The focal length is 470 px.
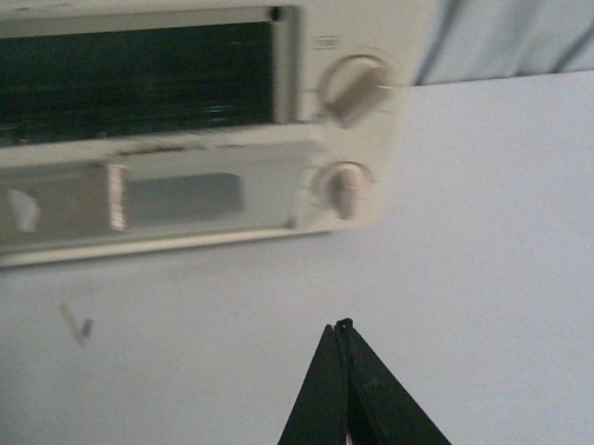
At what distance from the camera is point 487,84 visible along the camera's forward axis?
0.510 metres

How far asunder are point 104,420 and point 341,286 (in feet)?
0.579

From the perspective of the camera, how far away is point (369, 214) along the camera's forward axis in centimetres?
32.7

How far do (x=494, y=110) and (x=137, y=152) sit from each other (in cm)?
39.7

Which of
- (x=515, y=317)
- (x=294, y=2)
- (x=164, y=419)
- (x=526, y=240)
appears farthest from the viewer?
(x=526, y=240)

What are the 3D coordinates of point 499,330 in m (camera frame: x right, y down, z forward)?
(0.140, 0.074, 0.325)

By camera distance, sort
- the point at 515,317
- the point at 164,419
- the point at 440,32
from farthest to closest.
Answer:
the point at 440,32 → the point at 515,317 → the point at 164,419

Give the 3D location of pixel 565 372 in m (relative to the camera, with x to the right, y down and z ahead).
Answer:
(0.175, 0.098, 0.308)

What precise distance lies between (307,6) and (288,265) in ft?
0.610

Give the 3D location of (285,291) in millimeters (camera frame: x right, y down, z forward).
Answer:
(-9, 49, 334)

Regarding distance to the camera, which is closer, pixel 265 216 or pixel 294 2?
pixel 294 2

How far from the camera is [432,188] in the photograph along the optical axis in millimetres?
407

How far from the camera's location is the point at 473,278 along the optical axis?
35.1 centimetres

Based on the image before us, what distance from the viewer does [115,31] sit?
0.209m

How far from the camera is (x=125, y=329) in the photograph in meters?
0.308

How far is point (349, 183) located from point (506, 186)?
199 mm

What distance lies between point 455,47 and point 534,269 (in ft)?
0.792

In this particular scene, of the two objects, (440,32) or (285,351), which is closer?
(285,351)

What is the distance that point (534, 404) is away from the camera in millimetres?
293

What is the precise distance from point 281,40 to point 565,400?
0.275 metres

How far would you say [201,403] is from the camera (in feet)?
0.920

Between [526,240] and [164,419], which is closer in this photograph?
[164,419]

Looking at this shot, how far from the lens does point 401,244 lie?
0.367 m
